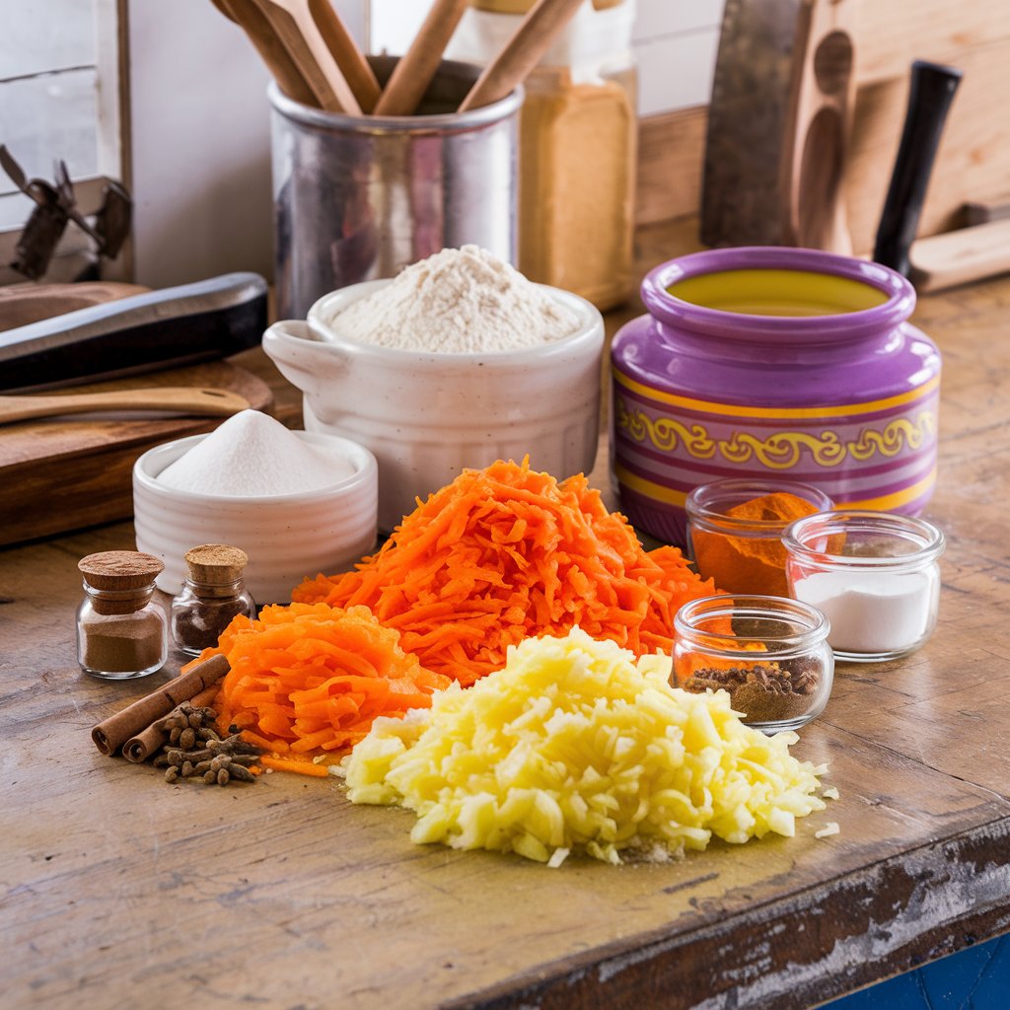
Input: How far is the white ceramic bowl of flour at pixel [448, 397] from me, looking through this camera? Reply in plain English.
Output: The white ceramic bowl of flour at pixel [448, 397] appears at a camera distance of 1193 mm.
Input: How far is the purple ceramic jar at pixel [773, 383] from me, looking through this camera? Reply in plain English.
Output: The purple ceramic jar at pixel [773, 383] appears at a camera distance of 1191 mm.
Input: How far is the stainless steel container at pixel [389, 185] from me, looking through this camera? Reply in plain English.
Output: The stainless steel container at pixel [389, 185] appears at a camera distance of 1325 mm.
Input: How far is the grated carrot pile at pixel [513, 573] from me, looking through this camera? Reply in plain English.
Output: The grated carrot pile at pixel [513, 573] appears at a camera distance of 1113 mm.
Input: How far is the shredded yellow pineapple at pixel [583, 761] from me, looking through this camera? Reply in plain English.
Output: The shredded yellow pineapple at pixel [583, 761] appears at a camera distance of 985 mm.
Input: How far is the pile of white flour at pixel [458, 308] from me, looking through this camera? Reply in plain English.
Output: The pile of white flour at pixel [458, 308] appears at a camera distance of 1207 mm.
